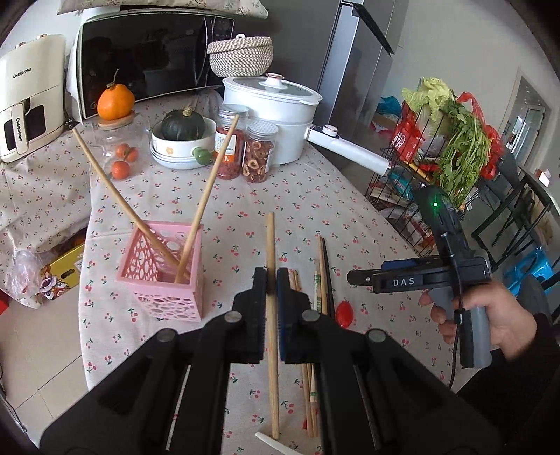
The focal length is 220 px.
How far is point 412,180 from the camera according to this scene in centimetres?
47.9

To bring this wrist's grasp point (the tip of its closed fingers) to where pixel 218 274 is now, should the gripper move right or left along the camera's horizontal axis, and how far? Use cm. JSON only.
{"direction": "left", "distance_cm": 7.1}

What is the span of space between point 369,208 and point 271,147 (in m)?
0.26

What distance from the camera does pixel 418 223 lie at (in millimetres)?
495

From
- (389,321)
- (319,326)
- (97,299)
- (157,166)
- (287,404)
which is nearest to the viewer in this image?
(319,326)

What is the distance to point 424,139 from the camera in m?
0.41

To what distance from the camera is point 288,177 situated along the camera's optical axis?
0.48 meters

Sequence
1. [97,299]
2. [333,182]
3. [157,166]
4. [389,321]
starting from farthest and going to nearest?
[333,182] → [157,166] → [389,321] → [97,299]

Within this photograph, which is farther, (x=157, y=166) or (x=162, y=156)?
(x=157, y=166)

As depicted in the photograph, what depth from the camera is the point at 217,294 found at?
264 millimetres

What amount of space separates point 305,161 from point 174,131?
0.33 metres

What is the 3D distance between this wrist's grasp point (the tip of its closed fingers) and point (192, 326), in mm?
162

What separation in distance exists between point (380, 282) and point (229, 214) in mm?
268

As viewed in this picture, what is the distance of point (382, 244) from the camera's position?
15.19 inches

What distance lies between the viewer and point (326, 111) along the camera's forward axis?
62.6cm

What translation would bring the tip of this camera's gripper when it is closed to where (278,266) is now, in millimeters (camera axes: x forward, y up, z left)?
(184, -34, -12)

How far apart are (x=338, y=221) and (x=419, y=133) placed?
13.10 inches

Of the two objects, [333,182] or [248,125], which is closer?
[248,125]

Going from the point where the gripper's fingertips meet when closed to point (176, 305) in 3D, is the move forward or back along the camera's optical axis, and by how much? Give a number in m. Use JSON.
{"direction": "forward", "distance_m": 0.064}

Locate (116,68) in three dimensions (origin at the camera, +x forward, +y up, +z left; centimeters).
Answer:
(30.2, 34.9, 35.4)

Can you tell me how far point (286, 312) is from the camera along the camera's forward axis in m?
0.08

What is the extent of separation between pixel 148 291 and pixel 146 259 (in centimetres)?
6.2

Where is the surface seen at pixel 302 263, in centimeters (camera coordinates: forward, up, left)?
(32.6, -6.7, -4.9)

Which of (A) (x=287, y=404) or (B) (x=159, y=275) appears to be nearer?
(A) (x=287, y=404)

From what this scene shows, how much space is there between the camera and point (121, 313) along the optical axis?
207 millimetres

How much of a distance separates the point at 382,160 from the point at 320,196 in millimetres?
169

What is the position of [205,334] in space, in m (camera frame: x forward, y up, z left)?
(0.067, -0.041, 0.023)
